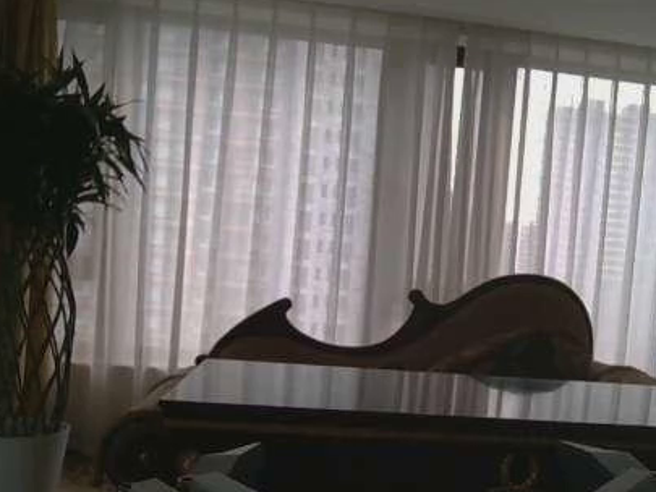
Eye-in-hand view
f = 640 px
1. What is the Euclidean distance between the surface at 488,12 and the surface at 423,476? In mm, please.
about 2584 mm
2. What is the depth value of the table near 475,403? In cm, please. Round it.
about 111 cm
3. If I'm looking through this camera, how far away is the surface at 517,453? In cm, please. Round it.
about 100 cm
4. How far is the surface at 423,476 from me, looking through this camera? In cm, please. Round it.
about 99 cm
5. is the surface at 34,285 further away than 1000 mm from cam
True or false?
true
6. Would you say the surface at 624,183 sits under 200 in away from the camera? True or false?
true
